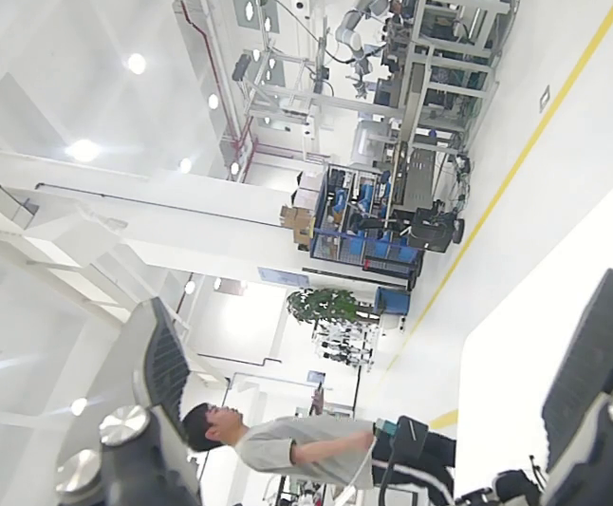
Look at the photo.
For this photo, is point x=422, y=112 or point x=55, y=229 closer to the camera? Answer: Point x=422, y=112.
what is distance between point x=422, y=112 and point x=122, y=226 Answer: ~382 cm.
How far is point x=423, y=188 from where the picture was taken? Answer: ~440 cm.
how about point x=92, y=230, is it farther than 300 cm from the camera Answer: Yes.
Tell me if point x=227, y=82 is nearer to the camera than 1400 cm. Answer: Yes.
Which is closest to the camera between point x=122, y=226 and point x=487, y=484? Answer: Point x=487, y=484.
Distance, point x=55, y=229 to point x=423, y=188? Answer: ~397 cm.
